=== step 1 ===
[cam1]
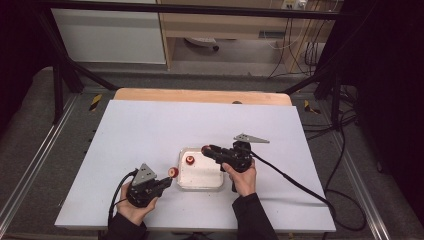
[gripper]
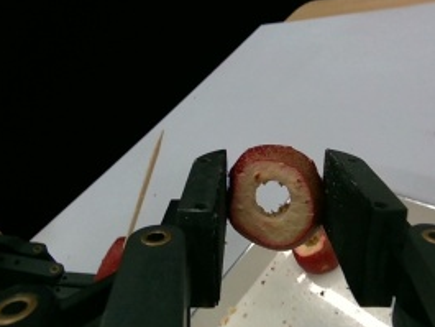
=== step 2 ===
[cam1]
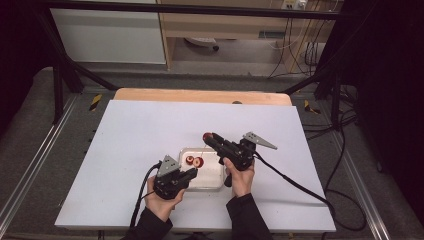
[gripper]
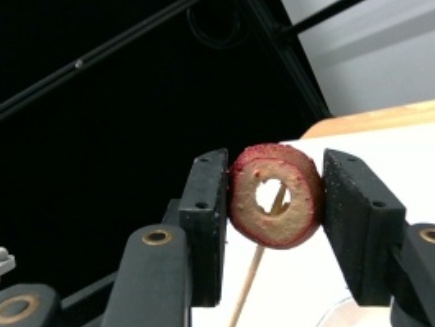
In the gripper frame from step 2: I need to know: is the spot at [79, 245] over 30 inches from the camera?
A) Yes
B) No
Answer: A)
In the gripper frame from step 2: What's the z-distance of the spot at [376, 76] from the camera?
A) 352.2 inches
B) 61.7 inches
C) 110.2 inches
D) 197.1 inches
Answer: B)
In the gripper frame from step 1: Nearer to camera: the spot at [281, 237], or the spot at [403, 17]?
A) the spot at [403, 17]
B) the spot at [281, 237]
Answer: B)
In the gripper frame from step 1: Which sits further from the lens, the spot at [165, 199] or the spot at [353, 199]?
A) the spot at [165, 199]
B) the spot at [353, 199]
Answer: A)
